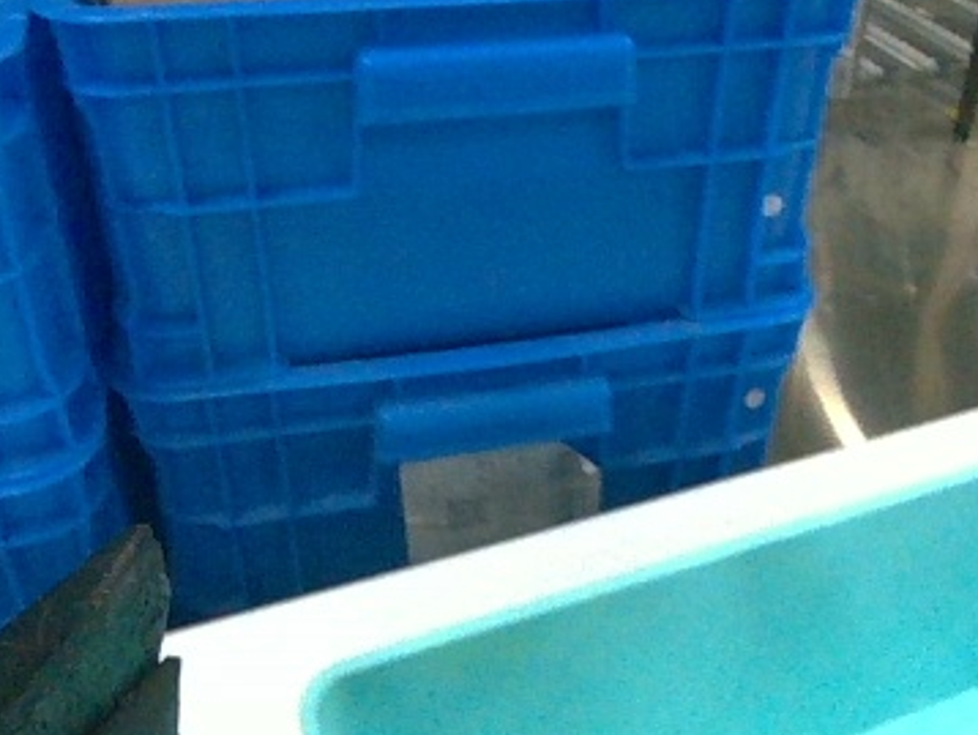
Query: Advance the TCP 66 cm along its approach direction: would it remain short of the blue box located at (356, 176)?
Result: no
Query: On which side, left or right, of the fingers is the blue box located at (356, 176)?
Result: left
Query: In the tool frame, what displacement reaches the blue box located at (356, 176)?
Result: 7.3 cm to the left / 10.8 cm down / 31.5 cm forward
